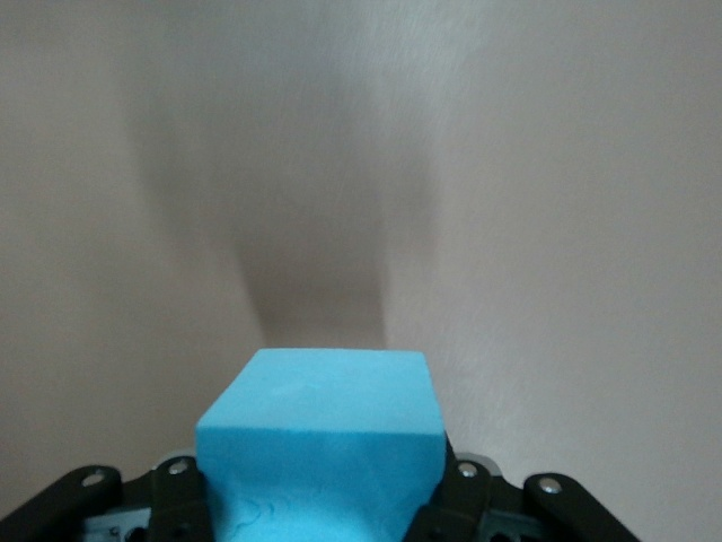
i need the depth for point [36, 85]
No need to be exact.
22 cm
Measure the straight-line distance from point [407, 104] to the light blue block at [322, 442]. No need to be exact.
16 cm
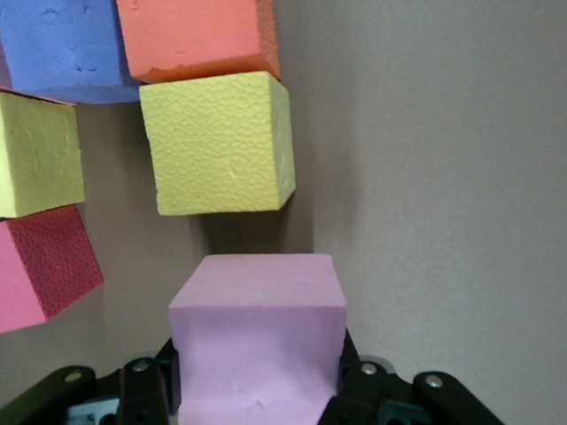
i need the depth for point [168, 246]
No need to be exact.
23 cm
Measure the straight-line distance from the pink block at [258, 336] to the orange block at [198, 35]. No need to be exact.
13 cm
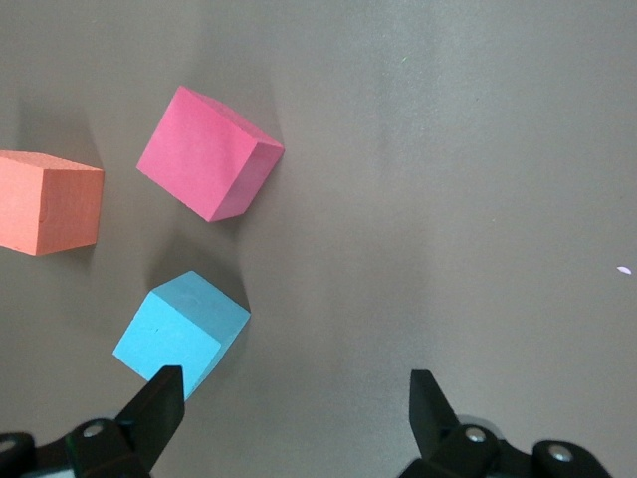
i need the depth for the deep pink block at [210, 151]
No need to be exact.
23 cm
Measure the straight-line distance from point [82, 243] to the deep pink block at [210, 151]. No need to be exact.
16 cm
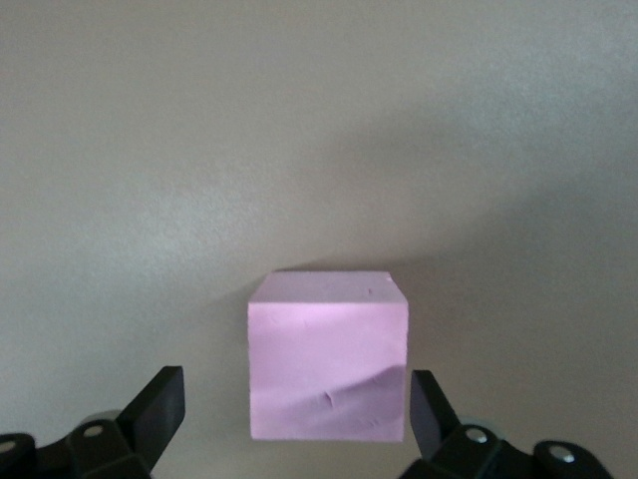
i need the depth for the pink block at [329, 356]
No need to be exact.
15 cm
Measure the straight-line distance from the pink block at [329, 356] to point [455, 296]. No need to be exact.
9 cm
